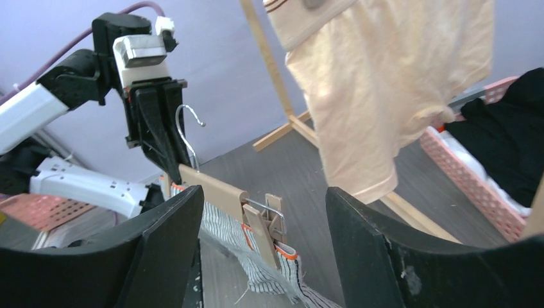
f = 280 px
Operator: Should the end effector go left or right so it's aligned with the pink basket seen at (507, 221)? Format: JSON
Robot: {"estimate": "right"}
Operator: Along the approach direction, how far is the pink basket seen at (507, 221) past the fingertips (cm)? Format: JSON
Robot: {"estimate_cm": 9.7}
